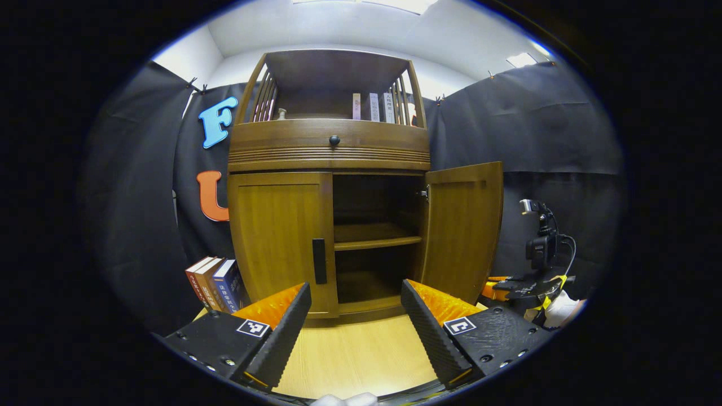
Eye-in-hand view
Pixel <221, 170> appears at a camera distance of 70.6 cm.
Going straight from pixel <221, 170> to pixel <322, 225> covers 71.2 cm.
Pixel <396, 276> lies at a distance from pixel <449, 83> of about 168.3 cm.
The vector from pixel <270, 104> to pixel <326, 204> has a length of 59.5 cm.
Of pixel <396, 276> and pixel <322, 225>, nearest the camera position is pixel <322, 225>.
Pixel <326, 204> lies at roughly 42.9 cm from the camera.
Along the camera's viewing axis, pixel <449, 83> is 105.4 cm out.
